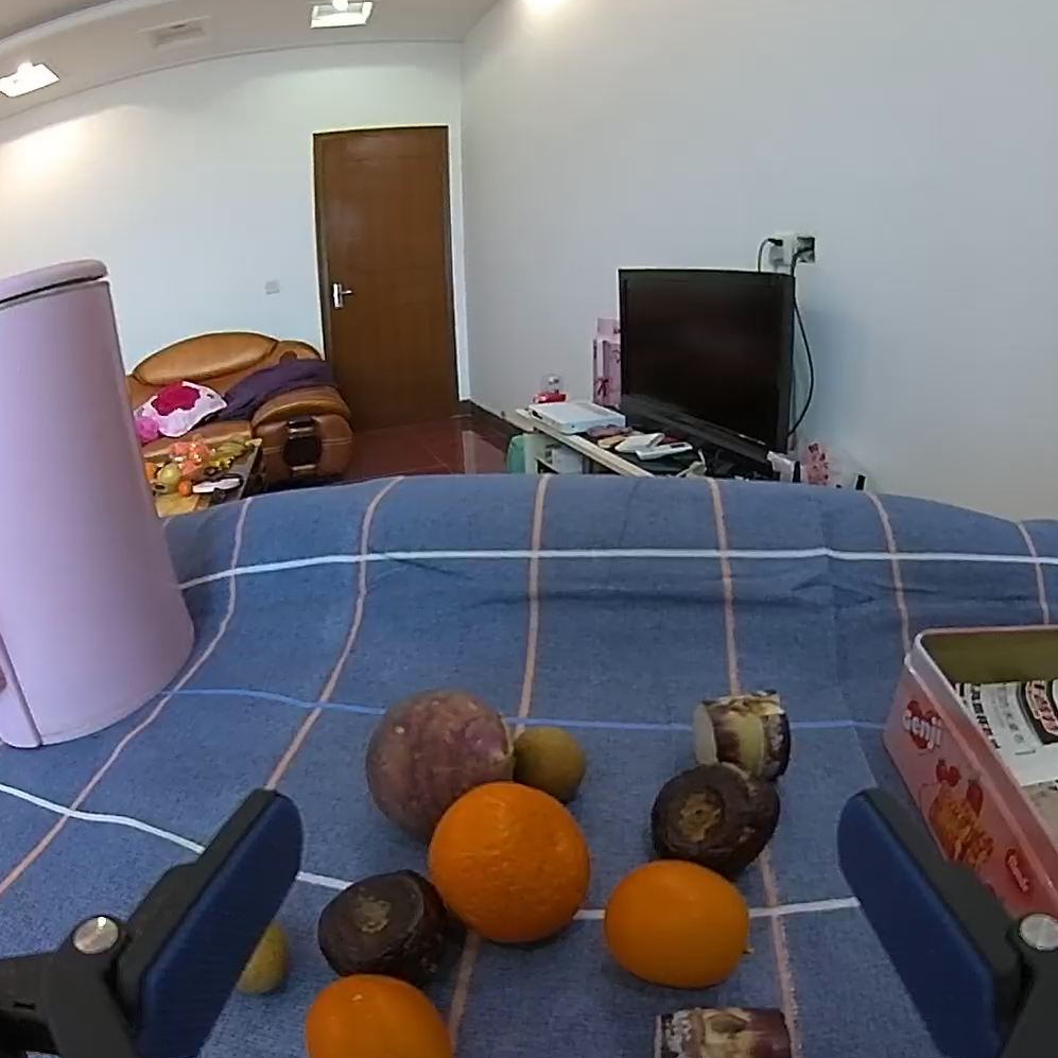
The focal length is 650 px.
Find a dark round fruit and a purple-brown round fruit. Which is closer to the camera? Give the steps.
Dark round fruit: at (381, 925), depth ~ 15.2 cm
Purple-brown round fruit: at (439, 764), depth ~ 19.0 cm
Compare the depths: 15.2 < 19.0
Closer: dark round fruit
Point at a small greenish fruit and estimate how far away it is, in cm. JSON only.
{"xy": [550, 760], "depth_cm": 21.7}
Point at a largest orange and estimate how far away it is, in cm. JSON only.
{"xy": [509, 878], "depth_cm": 15.7}
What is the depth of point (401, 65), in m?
3.054
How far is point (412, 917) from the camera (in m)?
0.155
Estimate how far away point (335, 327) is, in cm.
370.1
